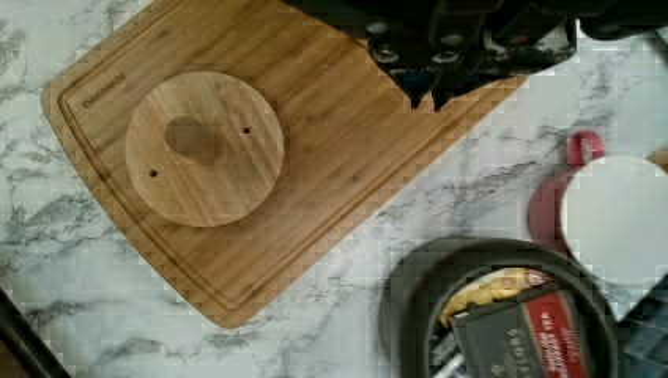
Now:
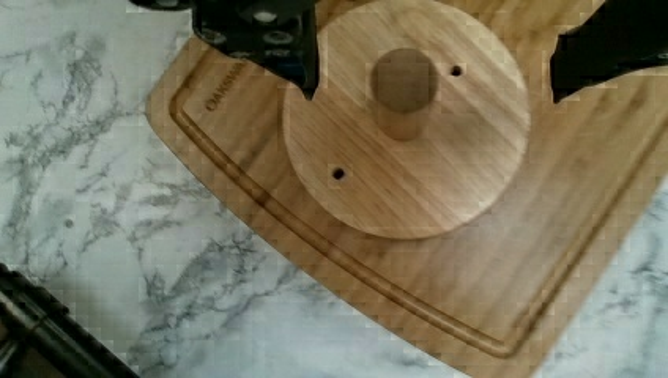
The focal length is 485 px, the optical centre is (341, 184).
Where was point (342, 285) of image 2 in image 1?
[143, 245]
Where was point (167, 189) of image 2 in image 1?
[44, 151]
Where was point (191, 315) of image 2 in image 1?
[38, 240]
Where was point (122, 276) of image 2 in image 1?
out of view
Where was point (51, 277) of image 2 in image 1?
out of view
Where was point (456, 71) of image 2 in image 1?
[245, 131]
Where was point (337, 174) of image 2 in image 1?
[153, 173]
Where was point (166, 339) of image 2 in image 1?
[16, 251]
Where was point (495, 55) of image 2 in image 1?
[271, 127]
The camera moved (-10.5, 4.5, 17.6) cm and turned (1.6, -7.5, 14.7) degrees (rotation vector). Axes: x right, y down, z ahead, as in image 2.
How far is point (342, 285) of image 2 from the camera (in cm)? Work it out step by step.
Match in image 1: (143, 245)
Lens distortion: small
Without the rotation = (143, 245) rotated by (-1.6, 7.5, -14.7) degrees = (235, 295)
Shift in x = 235 - 342 = -107 px
Pixels from centre = 235 - 341 = -106 px
Depth = (focal length * move right - pixels from centre * move ahead) / shift = (485 * (-10.5) - (-106) * 17.6) / (-107) = (-5092.5 - (-1865.6)) / (-107) = -3226.9 / (-107) = 30.2 cm
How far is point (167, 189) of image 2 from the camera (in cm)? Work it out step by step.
Match in image 1: (44, 151)
Lens distortion: small
Without the rotation = (44, 151) rotated by (-1.6, 7.5, -14.7) degrees = (127, 230)
Shift in y = 230 - 189 = 41 px
Pixels from centre = 230 - 184 = 46 px
Depth = (focal length * move down - pixels from centre * move ahead) / shift = (485 * 4.5 - 46 * 17.6) / 41 = (2182.5 - 809.6) / 41 = 1372.9 / 41 = 33.5 cm
